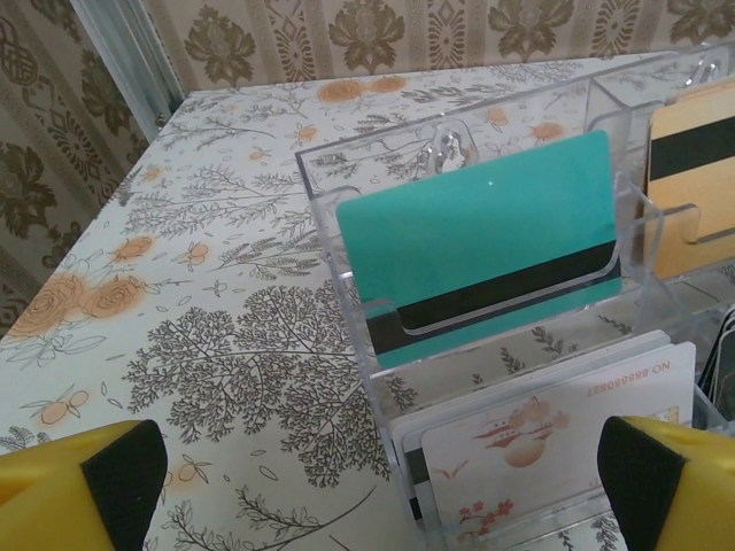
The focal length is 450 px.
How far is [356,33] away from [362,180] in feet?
0.636

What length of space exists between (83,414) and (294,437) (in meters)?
0.101

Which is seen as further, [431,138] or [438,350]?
[431,138]

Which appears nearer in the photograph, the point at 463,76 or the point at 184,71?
the point at 463,76

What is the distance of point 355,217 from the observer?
0.125m

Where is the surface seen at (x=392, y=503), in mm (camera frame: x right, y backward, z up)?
(7, -158, -81)

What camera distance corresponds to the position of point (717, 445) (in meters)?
0.074

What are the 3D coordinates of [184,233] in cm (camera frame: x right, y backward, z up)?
(-11.6, -27.6, 2.6)

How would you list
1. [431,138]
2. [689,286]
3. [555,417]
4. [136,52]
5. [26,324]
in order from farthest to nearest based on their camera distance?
[136,52]
[431,138]
[26,324]
[689,286]
[555,417]

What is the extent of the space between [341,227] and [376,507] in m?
0.101

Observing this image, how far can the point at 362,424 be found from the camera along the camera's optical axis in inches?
7.05

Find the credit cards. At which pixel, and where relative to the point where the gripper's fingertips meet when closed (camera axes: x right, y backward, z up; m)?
[484, 230], offset (0.031, -0.035, 0.048)

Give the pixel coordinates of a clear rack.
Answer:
(379,172)

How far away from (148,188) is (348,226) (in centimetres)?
24.8

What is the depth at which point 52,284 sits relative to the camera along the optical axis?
0.856 ft

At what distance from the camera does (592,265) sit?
0.464 ft

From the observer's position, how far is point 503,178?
0.126 meters

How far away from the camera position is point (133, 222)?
29.1 cm

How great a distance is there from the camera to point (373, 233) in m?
0.125
